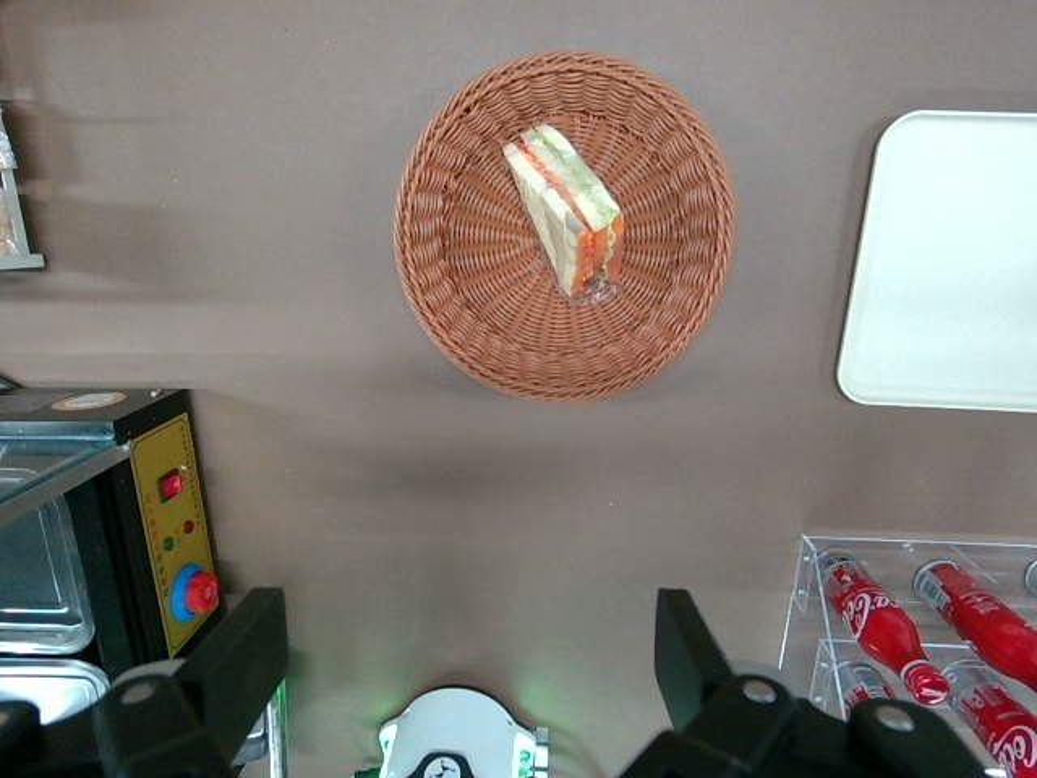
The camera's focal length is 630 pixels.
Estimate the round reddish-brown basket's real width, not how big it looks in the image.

about 29.0 cm

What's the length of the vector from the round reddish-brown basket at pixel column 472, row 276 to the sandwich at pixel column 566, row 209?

about 14.3 cm

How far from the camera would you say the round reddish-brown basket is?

about 59.7 cm

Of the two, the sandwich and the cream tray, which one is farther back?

the cream tray

